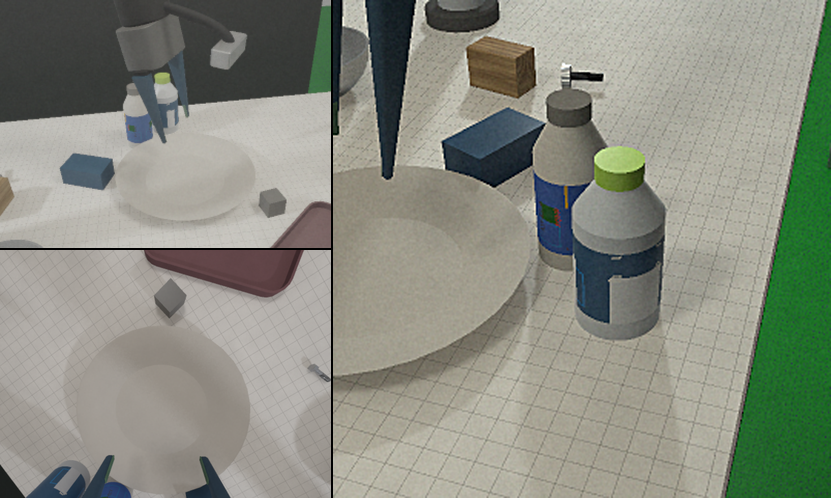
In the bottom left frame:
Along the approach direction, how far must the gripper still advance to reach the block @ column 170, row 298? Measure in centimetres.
About 10.0 cm
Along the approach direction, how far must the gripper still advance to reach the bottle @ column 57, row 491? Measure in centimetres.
About 3.3 cm
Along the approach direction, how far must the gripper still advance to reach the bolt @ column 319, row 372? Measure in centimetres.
About 9.3 cm
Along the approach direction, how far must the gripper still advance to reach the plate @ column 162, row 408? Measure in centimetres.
About 9.5 cm
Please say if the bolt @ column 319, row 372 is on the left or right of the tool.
Right
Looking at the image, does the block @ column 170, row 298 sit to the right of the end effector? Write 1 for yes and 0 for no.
1
